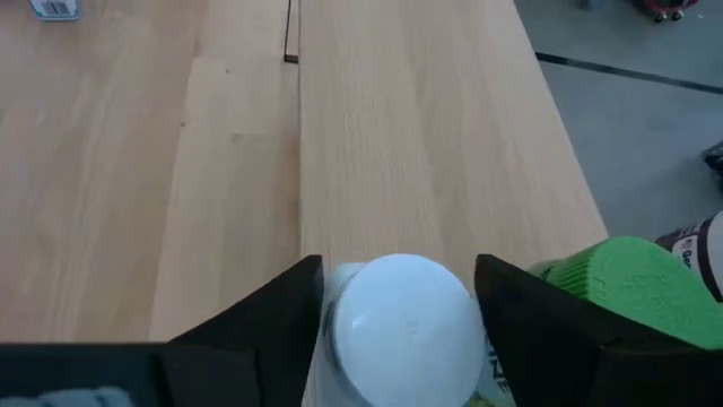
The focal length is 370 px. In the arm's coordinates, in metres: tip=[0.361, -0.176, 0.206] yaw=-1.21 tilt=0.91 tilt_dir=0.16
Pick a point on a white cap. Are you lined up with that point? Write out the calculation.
White cap: at (402, 322)
Going straight down, the gripper lands at: (397, 267)
Error right in the image ≈ -0.004 m
Error up in the image ≈ -0.020 m
Image right, in the arm's axes = (cos(yaw), sin(yaw)) = (cos(-1.21), sin(-1.21)) = (0.353, -0.936)
Image up, in the arm's axes = (-sin(yaw), cos(yaw)) = (0.936, 0.353)
Move = error right · image right + error up · image up = -0.004 · (0.353, -0.936) + (-0.020) · (0.936, 0.353) = (-0.020, -0.003) m
Goal = tip + move = (0.361, -0.176) + (-0.020, -0.003) = (0.341, -0.179) m
Distance to move = √((-0.020)² + (-0.003)²) = 0.02022 m
Lined up (within 0.02 m)? 0.02022 ≥ 0.02, so no
